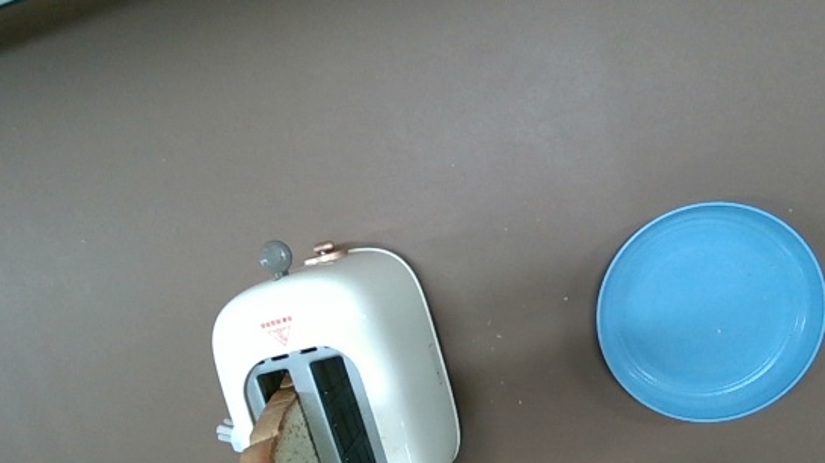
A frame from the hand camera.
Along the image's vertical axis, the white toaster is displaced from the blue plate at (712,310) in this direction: down.
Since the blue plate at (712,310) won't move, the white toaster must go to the right in the image to meet it.
